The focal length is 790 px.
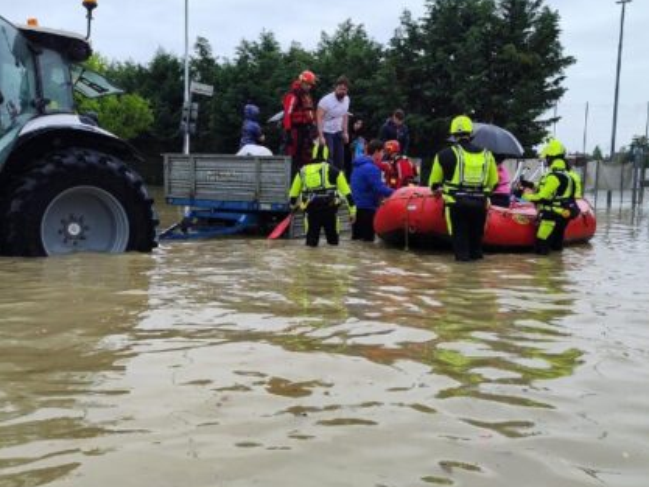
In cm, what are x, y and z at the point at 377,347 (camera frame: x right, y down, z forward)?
(27, 55, 413)

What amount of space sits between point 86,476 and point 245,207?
28.5 feet

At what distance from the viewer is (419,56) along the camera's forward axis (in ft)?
104

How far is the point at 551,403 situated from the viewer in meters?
3.23

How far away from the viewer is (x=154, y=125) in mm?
38861

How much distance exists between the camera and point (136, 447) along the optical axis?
8.46 feet

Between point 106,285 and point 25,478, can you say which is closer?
point 25,478

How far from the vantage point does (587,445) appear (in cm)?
276

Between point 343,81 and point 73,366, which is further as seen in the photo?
point 343,81

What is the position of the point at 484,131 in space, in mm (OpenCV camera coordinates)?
(2403, -1685, 12000)

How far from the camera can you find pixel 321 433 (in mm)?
2784

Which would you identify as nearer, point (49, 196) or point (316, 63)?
point (49, 196)

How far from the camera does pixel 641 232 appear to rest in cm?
1364

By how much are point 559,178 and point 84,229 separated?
18.6 feet

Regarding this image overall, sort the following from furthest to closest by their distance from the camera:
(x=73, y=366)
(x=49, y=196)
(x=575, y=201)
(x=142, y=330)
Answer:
(x=575, y=201)
(x=49, y=196)
(x=142, y=330)
(x=73, y=366)

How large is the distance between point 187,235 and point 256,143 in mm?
2422

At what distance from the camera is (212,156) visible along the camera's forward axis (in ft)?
37.5

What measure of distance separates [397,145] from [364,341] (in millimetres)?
8817

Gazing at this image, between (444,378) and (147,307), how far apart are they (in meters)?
2.27

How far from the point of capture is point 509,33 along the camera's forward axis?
30.9 metres

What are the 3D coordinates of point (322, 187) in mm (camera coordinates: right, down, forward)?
(-24, -678, 9540)

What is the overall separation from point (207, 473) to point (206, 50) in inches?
1597

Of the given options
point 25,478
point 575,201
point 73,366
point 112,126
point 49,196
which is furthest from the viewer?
point 112,126
